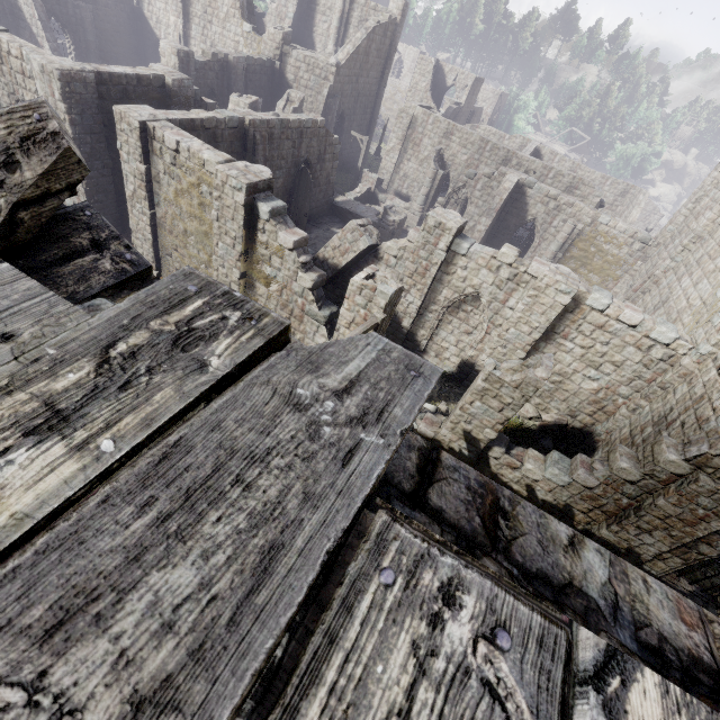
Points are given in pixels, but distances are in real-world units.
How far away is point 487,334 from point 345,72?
25.8 m

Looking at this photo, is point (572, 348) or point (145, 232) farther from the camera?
point (145, 232)

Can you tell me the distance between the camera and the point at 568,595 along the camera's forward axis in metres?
1.54

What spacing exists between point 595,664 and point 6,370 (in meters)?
1.83

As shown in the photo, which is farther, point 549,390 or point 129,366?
point 549,390

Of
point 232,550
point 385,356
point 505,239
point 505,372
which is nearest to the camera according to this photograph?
point 232,550

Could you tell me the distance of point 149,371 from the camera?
1.19m

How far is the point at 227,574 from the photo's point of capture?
0.82m

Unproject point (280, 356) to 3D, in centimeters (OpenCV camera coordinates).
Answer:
(-30, -1, 134)

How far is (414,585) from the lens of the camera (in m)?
0.91

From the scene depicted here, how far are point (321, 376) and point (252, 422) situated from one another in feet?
1.01

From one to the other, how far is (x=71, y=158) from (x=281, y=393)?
1779mm

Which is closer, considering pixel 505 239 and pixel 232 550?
pixel 232 550

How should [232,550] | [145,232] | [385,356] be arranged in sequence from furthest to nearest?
[145,232] > [385,356] > [232,550]

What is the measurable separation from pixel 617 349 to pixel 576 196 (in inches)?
739

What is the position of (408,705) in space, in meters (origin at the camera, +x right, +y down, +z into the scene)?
(0.10, 0.72, 0.75)

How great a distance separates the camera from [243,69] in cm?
2502

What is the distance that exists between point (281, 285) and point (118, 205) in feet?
34.6

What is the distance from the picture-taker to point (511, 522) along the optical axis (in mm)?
1720

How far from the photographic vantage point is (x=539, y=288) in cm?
1277

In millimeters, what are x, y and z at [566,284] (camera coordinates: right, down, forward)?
(7043, -2591, 12281)

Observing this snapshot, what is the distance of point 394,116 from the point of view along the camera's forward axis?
5912 centimetres

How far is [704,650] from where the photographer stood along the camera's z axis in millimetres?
1534
